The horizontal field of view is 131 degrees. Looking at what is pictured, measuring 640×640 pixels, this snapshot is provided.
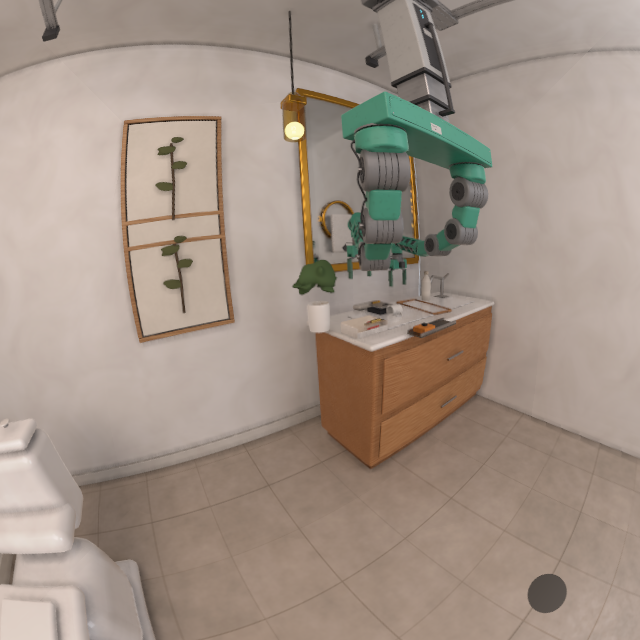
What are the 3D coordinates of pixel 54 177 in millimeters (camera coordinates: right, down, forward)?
(-1385, -743, 839)

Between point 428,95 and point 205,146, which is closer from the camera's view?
point 428,95

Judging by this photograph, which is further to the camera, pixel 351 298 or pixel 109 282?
pixel 351 298

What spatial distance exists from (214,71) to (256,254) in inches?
49.21

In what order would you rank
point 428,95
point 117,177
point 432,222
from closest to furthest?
point 428,95 < point 117,177 < point 432,222

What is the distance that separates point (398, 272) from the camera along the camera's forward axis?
226.2cm

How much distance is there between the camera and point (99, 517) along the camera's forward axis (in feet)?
3.100

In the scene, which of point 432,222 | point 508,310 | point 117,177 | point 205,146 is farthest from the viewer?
point 432,222

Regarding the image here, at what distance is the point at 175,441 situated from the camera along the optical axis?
1.505m

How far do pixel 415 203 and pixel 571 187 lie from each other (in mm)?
1325

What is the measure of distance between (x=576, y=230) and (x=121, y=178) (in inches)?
104.58

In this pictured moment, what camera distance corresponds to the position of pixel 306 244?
170.9cm

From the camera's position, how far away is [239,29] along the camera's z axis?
3.144ft

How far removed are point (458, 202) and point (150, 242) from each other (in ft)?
4.696

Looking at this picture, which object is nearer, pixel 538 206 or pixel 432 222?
pixel 538 206

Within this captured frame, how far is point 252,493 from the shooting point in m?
1.320

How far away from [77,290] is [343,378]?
152.4 centimetres

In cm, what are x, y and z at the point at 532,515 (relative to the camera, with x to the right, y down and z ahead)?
(109.0, 100.3, 87.9)

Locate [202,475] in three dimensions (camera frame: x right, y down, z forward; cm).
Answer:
(-72.5, 96.0, 143.1)

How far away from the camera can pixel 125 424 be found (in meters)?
1.310

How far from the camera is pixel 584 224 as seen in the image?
1.111 metres

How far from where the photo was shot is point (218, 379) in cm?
160.5

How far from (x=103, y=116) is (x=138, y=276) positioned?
38.06 inches
